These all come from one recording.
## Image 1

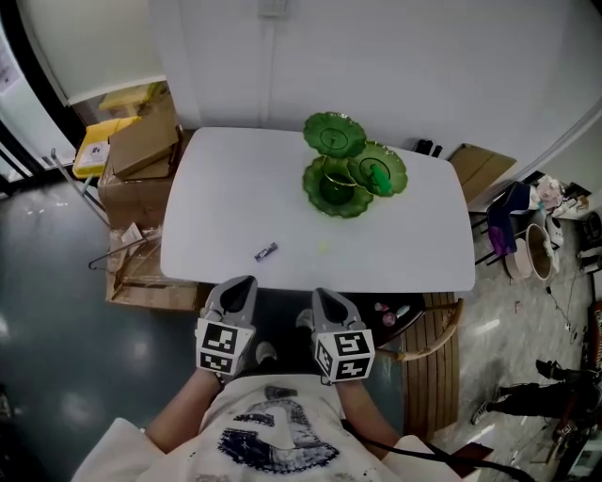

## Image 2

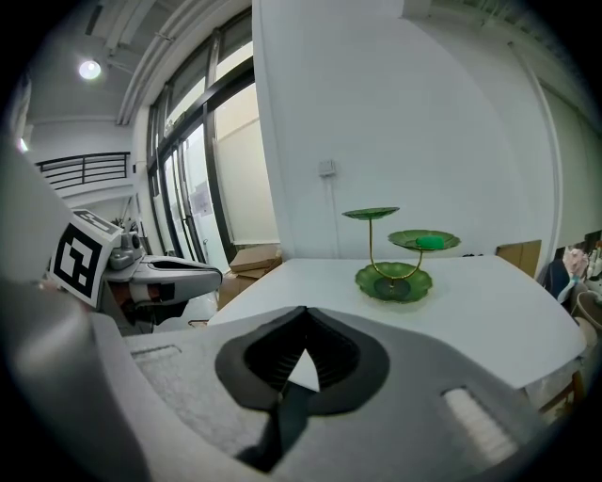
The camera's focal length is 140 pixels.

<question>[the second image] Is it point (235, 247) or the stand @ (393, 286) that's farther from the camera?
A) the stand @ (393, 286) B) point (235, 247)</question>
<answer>B)</answer>
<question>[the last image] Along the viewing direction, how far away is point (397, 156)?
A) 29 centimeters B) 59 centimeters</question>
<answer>B)</answer>
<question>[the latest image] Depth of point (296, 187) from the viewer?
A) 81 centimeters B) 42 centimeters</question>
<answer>A)</answer>
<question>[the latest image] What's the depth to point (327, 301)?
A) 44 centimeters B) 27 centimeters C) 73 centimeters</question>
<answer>A)</answer>
